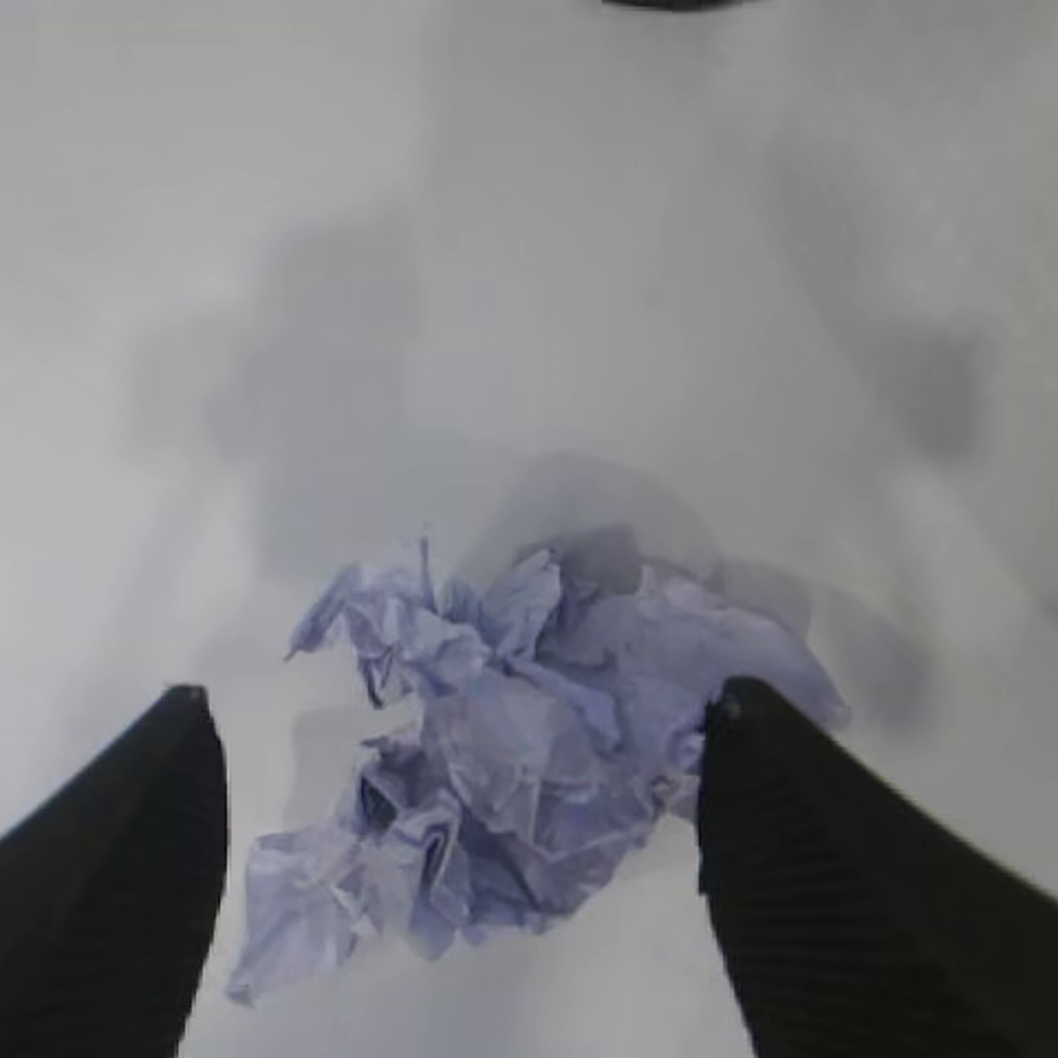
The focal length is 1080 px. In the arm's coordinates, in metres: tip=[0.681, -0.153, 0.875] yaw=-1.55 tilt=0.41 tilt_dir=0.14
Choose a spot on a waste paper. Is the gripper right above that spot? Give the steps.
Waste paper: at (527, 759)
Spot straight below the gripper: (463, 657)
Offset right in the image ≈ 0.010 m
Offset up in the image ≈ -0.014 m
Image right, in the arm's axes = (cos(yaw), sin(yaw)) = (cos(-1.55), sin(-1.55)) = (0.021, -1.000)
Image up, in the arm's axes = (-sin(yaw), cos(yaw)) = (1.000, 0.021)
Move = offset right × image right + offset up × image up = 0.010 × (0.021, -1.000) + (-0.014) × (1.000, 0.021) = (-0.014, -0.010) m
Goal = tip + move = (0.681, -0.153) + (-0.014, -0.010) = (0.667, -0.163) m
Length of the move = √((-0.014)² + (-0.010)²) = 0.017 m
Lined up (within 0.02 m)? 0.017 < 0.02, so yes
